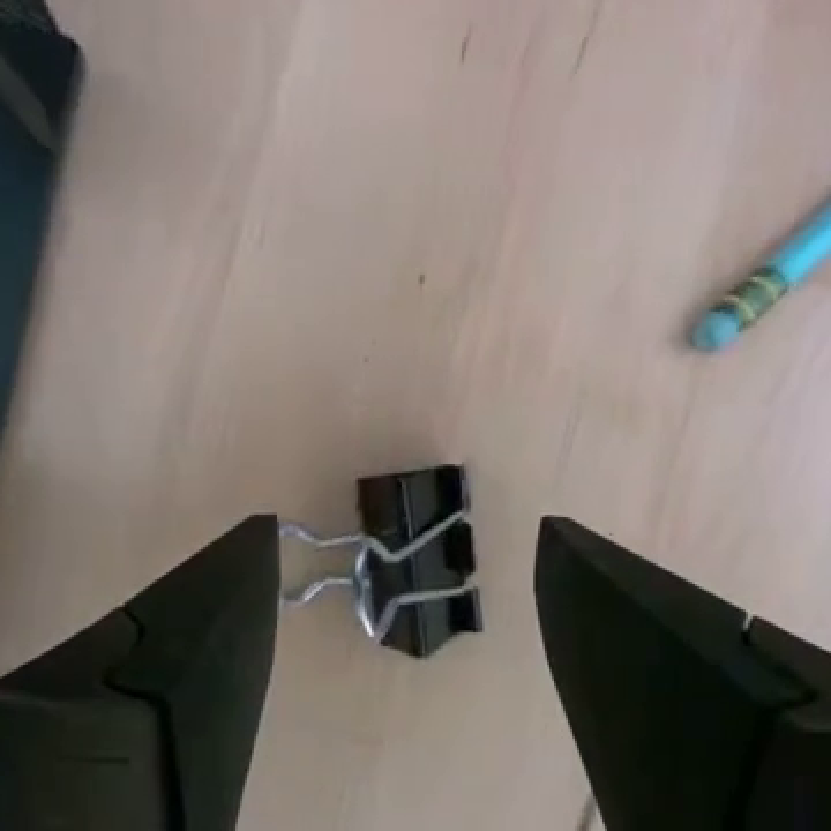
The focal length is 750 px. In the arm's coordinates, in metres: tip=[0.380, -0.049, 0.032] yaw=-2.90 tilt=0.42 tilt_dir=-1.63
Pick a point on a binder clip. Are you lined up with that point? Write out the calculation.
Binder clip: at (409, 580)
Going straight down, the gripper lands at: (349, 531)
Error right in the image ≈ 0.011 m
Error up in the image ≈ -0.009 m
Image right, in the arm's axes = (cos(yaw), sin(yaw)) = (cos(-2.90), sin(-2.90)) = (-0.971, -0.239)
Image up, in the arm's axes = (-sin(yaw), cos(yaw)) = (0.239, -0.971)
Move = error right × image right + error up × image up = 0.011 × (-0.971, -0.239) + (-0.009) × (0.239, -0.971) = (-0.013, 0.006) m
New position = tip + move = (0.380, -0.049) + (-0.013, 0.006) = (0.367, -0.043) m
Distance to move = √((-0.013)² + 0.006²) = 0.014 m
Lined up (within 0.02 m)? 0.014 < 0.02, so yes
